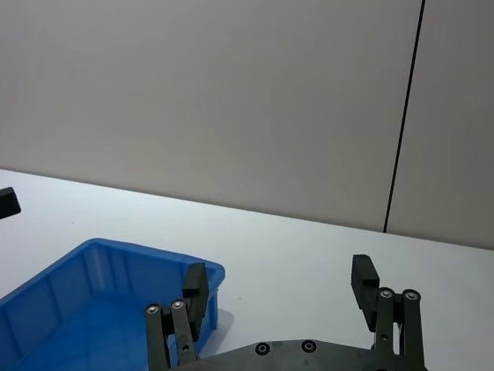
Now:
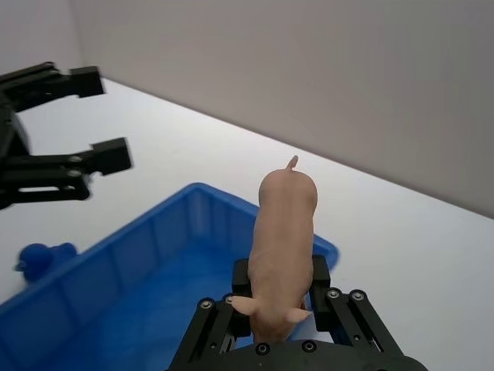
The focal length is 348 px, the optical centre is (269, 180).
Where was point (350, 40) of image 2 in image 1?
[219, 104]
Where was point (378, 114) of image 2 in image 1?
[253, 160]
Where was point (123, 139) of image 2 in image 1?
[11, 190]
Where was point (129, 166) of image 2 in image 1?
[19, 210]
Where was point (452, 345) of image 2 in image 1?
[332, 328]
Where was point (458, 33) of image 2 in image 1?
[295, 90]
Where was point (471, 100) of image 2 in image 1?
[318, 138]
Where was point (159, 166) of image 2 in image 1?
[56, 238]
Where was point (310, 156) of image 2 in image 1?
[204, 206]
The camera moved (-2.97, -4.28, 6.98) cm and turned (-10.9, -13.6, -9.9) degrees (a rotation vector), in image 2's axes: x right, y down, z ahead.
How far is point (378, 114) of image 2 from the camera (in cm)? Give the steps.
Match in image 1: (253, 160)
Lens distortion: small
Corrected for the turn = (253, 160) rotated by (10.9, 13.6, 9.9) degrees = (347, 96)
Disparity in x = 347 - 378 = -31 px
Pixels from centre = 347 - 269 = 78 px
Depth = (focal length · move right - pixels from centre · move ahead) / disparity = (348 · (-2.97) - 78 · 6.98) / (-31) = (-1033.56 - 544.44) / (-31) = -1578 / (-31) = 50.9 cm
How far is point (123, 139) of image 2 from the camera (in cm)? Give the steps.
Match in image 1: (11, 190)
Lens distortion: small
Corrected for the turn = (11, 190) rotated by (10.9, 13.6, 9.9) degrees = (125, 93)
Disparity in y = 93 - 139 = -46 px
Pixels from centre = 93 - 180 = -87 px
Depth = (focal length · move down - pixels from centre · move ahead) / disparity = (348 · (-4.28) - (-87) · 6.98) / (-46) = (-1489.44 - (-607.26)) / (-46) = -882.18 / (-46) = 19.2 cm
